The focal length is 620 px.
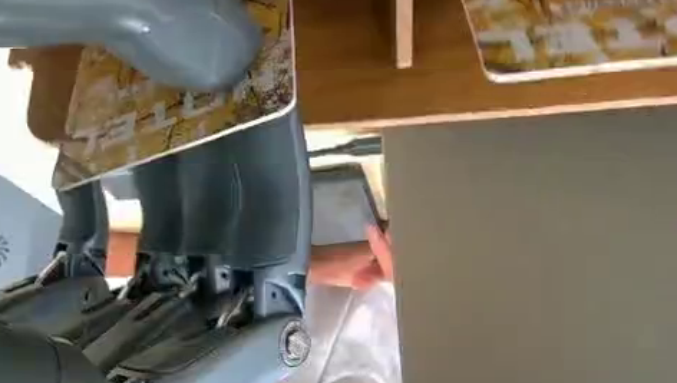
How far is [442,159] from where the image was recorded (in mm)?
315

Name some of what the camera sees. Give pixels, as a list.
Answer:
- card (181, 96)

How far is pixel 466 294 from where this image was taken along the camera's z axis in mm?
280

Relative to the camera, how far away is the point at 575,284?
281mm

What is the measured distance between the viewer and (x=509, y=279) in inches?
11.15

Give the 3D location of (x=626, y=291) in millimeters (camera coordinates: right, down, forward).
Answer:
(120, 43, 278)

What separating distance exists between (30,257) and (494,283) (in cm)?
127.0

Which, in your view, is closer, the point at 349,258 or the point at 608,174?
the point at 608,174

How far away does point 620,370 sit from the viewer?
261 mm

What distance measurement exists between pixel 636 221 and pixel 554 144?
0.051m

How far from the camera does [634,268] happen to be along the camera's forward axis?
28.4cm

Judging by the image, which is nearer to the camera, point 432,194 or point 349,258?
point 432,194

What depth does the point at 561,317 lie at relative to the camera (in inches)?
10.76

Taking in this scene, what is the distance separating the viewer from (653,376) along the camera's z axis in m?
0.259

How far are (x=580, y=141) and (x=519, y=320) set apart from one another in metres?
0.099

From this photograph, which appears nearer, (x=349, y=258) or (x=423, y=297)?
(x=423, y=297)

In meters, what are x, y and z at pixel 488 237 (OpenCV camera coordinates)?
(0.067, 0.021, 0.294)

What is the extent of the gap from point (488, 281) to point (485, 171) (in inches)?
2.24
